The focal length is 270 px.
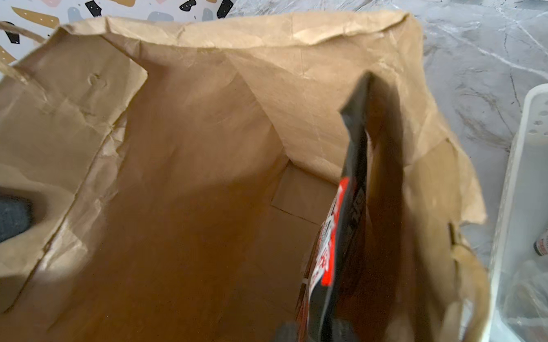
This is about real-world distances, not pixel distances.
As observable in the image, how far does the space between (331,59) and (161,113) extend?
0.123 metres

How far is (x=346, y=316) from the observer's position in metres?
0.141

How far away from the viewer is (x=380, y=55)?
0.112 metres

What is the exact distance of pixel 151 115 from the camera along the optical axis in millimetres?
196

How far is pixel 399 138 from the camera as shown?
10.7 centimetres

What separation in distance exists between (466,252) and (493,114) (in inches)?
13.84

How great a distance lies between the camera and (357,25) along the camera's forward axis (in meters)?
0.111

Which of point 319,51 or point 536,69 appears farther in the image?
point 536,69

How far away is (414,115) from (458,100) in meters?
0.333

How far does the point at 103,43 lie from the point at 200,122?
74 mm

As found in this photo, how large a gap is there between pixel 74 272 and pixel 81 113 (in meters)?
0.091

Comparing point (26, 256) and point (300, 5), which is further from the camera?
point (300, 5)

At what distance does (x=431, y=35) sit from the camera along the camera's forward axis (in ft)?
1.328

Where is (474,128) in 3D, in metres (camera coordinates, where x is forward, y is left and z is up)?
(0.324, -0.263, 0.052)

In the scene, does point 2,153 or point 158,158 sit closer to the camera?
point 2,153

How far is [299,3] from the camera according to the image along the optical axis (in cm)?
57.9

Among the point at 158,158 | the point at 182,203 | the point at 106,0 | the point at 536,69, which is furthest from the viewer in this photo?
the point at 106,0

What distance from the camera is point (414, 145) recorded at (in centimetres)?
9.4

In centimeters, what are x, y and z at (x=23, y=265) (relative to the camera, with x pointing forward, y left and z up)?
(17.1, 13.4, -4.9)

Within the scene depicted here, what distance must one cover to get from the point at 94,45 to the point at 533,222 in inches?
16.11

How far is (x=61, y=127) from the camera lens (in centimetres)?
17.2

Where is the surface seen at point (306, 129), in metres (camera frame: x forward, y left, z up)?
(0.239, -0.030, 0.034)

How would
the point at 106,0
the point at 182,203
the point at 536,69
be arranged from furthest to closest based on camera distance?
the point at 106,0, the point at 536,69, the point at 182,203
